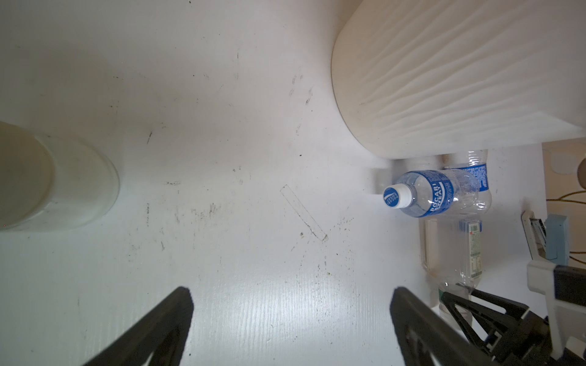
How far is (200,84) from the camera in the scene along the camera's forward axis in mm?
213

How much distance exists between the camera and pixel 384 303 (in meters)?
0.300

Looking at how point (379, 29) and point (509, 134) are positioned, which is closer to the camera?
point (509, 134)

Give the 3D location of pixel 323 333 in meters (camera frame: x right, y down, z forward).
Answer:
(0.039, 0.176, 0.255)

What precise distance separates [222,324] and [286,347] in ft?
0.263

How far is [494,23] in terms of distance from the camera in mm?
132

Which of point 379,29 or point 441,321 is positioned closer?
point 441,321

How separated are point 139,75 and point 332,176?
23.1 centimetres

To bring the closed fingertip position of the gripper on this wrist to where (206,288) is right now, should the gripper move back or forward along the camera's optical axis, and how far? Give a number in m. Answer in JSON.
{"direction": "forward", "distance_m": 0.108}

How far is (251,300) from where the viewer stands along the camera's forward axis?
0.221m

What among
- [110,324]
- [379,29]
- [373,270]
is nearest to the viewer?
[110,324]

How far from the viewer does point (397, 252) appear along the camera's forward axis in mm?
316

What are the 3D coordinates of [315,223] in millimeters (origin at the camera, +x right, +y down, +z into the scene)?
(30, 49, 260)

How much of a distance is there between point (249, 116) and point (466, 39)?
19.6 cm

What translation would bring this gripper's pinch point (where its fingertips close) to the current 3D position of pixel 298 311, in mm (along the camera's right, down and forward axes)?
(8, 93, 147)

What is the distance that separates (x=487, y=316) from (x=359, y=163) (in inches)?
9.79

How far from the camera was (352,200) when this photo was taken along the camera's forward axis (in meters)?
0.286

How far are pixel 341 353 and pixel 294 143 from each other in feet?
0.850

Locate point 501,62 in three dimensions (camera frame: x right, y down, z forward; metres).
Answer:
(0.142, -0.076, 0.139)

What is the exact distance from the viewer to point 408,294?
8.5 cm

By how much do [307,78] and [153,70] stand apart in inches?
6.76

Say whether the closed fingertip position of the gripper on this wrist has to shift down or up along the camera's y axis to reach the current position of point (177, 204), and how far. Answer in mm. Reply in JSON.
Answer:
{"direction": "up", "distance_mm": 31}

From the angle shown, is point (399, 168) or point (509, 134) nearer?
point (509, 134)

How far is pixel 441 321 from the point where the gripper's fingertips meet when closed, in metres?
0.057

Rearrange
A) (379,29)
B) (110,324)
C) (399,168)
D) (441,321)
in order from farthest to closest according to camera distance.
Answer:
1. (399,168)
2. (379,29)
3. (110,324)
4. (441,321)

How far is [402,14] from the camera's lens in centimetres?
18.1

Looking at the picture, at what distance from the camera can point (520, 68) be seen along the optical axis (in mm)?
135
